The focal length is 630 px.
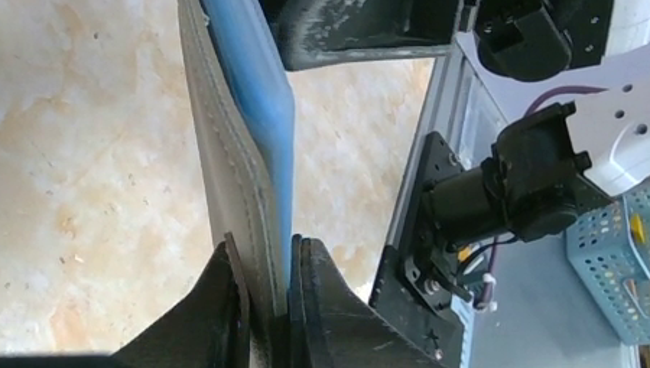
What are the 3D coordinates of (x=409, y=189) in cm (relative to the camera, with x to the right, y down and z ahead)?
(7.4, 0.5, 56.7)

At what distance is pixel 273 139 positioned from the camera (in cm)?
9.7

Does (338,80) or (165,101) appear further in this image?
(338,80)

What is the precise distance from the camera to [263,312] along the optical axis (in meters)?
0.109

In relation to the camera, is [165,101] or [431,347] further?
[431,347]

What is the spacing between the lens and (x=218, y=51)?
0.319 ft

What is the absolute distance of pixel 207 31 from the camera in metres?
0.099

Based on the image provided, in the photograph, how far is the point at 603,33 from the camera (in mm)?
330

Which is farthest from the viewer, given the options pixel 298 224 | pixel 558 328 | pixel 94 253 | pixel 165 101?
pixel 558 328

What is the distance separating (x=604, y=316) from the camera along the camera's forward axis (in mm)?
919

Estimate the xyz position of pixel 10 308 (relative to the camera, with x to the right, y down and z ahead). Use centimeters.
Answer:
(-13.0, 5.1, 24.8)

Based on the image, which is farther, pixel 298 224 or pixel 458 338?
pixel 458 338

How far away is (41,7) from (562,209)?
381 millimetres

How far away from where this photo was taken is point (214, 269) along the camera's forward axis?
0.125 m

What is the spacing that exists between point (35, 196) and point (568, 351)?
667 millimetres

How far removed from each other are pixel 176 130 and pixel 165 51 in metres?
0.053

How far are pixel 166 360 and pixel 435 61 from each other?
0.692 metres

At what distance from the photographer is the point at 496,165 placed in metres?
0.530

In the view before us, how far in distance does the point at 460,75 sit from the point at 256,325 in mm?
713

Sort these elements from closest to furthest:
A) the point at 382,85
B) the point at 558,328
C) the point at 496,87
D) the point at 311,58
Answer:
1. the point at 311,58
2. the point at 382,85
3. the point at 558,328
4. the point at 496,87

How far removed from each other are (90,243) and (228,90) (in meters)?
0.219

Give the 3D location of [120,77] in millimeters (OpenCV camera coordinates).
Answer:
(-114, -59, 337)

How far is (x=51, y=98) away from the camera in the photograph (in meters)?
0.296
